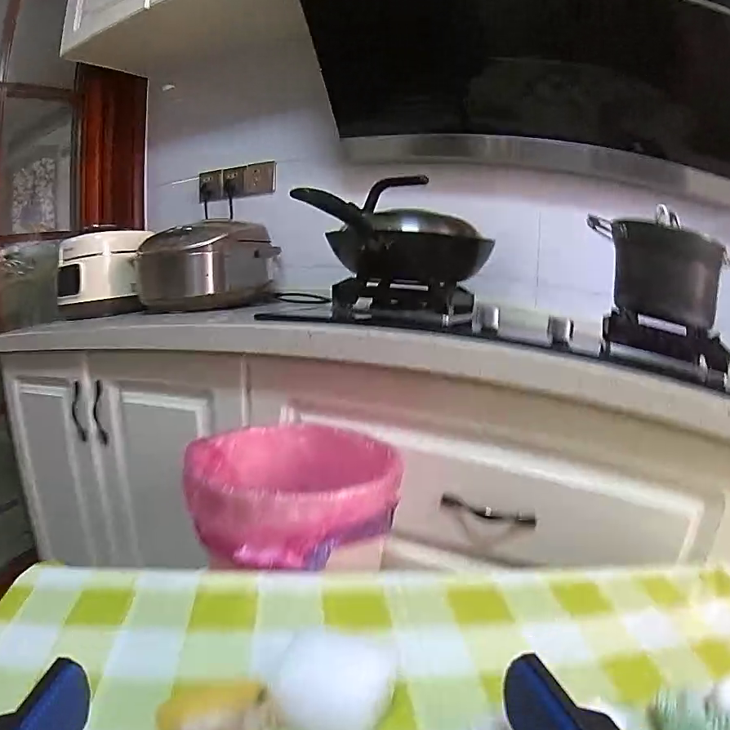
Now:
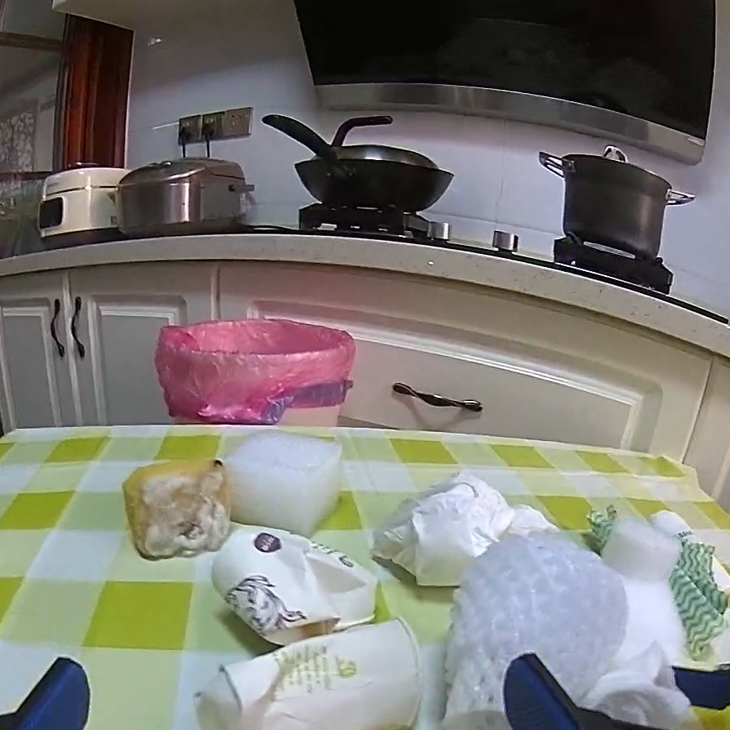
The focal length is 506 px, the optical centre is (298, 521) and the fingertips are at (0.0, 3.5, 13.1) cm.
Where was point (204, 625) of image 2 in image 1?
out of view
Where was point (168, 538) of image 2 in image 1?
out of view
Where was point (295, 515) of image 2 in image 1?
out of view
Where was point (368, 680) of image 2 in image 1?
out of view
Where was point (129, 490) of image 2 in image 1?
[165, 721]
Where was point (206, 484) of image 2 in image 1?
[249, 719]
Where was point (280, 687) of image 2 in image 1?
out of view
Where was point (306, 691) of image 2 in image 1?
out of view
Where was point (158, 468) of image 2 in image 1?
[197, 699]
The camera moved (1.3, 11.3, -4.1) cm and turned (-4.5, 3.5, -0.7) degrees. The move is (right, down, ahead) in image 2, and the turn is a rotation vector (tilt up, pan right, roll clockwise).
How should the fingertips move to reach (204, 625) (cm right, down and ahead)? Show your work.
Same point in image 1: out of view, so can't triangulate
Depth: about 27.0 cm
Right of the camera: about -5.2 cm
Down from the camera: about 5.7 cm
Offset = (right, down, depth) - fingertips = (-5.2, 5.7, 27.0) - (0.0, 3.5, 13.1) = (-5.2, 2.2, 13.9) cm
Between the fingers? no
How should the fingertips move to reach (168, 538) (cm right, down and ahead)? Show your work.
Same point in image 1: out of view, so can't triangulate
Depth: about 31.6 cm
Right of the camera: about -8.3 cm
Down from the camera: about 1.1 cm
Offset = (right, down, depth) - fingertips = (-8.3, 1.1, 31.6) - (0.0, 3.5, 13.1) = (-8.3, -2.4, 18.5) cm
Between the fingers? no
